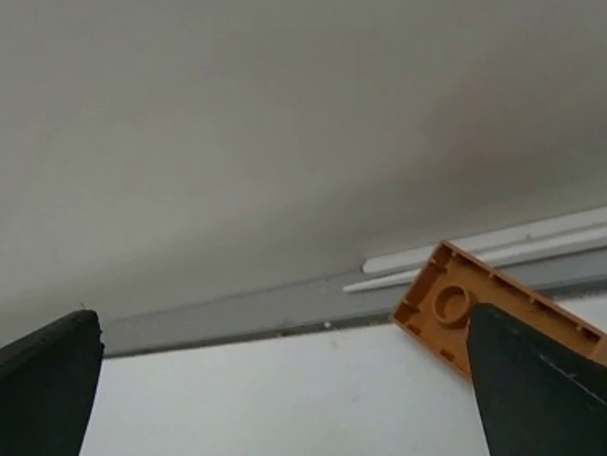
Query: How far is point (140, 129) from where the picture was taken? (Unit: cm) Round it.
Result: 22 centimeters
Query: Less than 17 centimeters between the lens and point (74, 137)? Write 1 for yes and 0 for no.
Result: 0
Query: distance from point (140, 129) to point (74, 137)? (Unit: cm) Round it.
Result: 3 centimeters
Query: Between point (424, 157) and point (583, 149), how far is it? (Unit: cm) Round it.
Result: 5 centimeters
